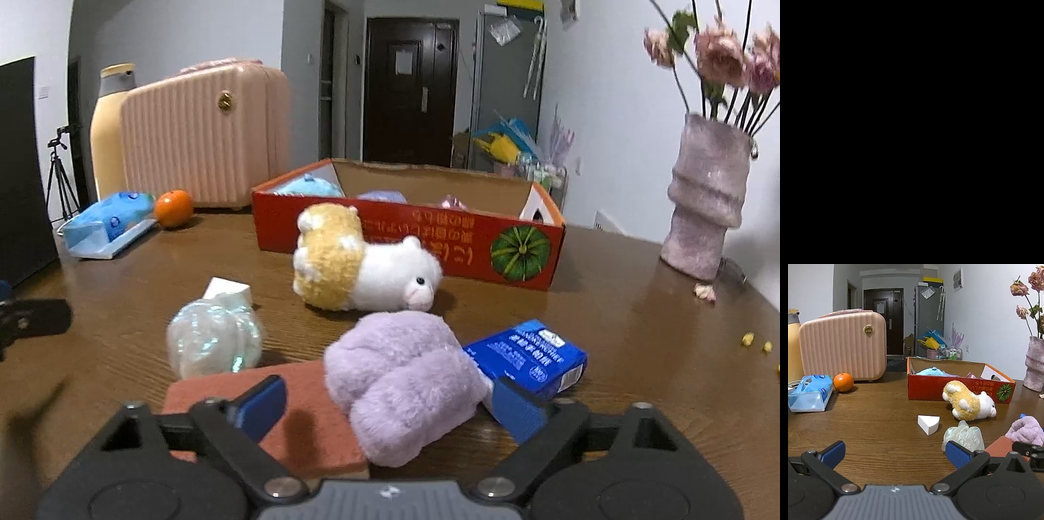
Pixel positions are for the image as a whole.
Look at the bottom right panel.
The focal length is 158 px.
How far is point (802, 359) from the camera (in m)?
0.468
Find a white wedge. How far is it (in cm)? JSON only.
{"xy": [928, 423], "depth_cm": 28.4}
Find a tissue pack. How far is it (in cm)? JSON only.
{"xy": [810, 393], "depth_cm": 33.2}
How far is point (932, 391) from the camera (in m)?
0.393
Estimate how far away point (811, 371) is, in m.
0.490
